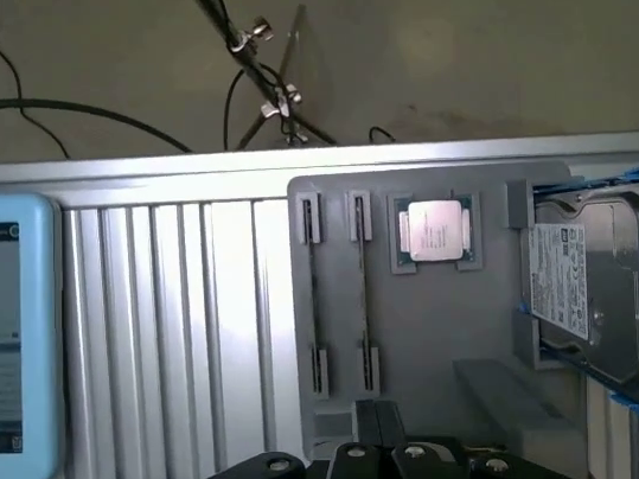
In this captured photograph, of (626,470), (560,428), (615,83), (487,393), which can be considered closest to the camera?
(560,428)

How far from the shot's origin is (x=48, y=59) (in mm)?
1239

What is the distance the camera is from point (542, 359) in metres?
0.303

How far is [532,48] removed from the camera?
45.70 inches

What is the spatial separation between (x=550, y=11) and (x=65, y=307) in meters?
1.283

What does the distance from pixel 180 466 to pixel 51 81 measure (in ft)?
3.973

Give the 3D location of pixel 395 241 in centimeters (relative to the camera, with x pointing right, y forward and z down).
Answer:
(5.4, 33.2, 0.1)

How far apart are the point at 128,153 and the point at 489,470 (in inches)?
50.17

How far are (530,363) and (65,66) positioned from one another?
134.1cm

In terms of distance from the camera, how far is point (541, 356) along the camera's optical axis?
30.5 centimetres

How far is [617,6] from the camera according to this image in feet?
3.767

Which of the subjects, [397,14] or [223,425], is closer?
[223,425]

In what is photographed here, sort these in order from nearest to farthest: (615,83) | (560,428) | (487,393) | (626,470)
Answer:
(560,428), (487,393), (626,470), (615,83)

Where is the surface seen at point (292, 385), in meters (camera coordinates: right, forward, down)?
(-0.021, 0.357, 0.112)

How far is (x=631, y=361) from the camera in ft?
0.670

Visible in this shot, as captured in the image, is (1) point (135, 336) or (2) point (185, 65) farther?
(2) point (185, 65)

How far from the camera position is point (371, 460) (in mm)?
102

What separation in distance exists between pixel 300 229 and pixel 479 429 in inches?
7.82

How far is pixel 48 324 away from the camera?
33.5 centimetres

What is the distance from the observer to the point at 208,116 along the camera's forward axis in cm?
120.9

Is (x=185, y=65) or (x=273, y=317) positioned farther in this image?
(x=185, y=65)

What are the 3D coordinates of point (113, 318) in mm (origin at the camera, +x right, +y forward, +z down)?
(-160, 366, 61)

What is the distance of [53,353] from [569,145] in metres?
0.406
